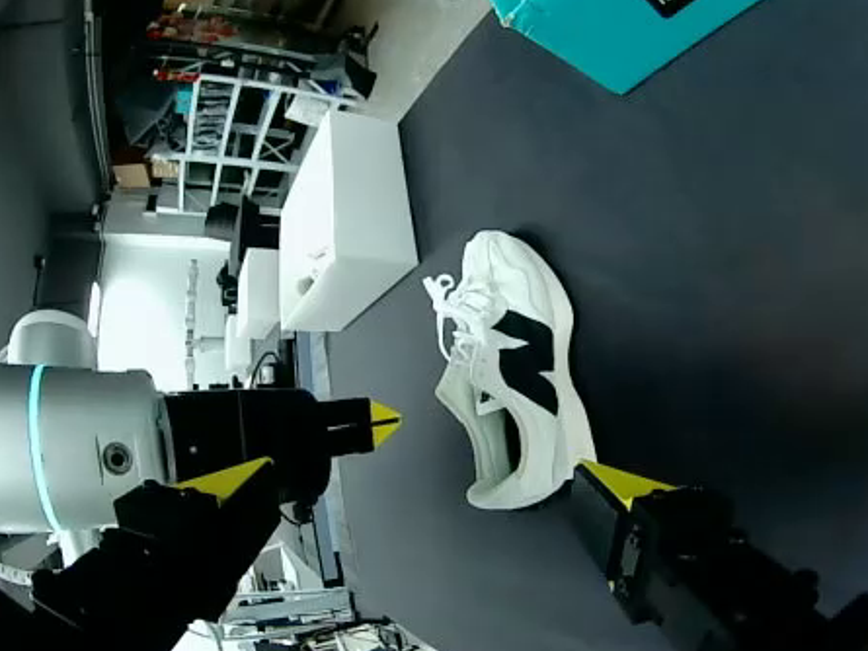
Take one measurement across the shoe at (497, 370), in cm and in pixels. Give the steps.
Actual size: about 12.4 cm
Endpoints: (441, 379), (568, 359)
Size in the image = sqrt((568 - 441)^2 + (379 - 359)^2) = 129 px
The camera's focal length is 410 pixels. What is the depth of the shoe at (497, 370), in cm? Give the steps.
Distance = focal length * actual size / size in the image = 410 * 12.4 / 129 = 39.4 cm
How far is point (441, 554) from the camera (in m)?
0.564
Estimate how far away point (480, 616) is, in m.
0.472
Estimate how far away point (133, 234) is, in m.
4.062
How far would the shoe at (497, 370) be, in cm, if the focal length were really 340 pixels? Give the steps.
Distance = focal length * actual size / size in the image = 340 * 12.4 / 129 = 32.7 cm
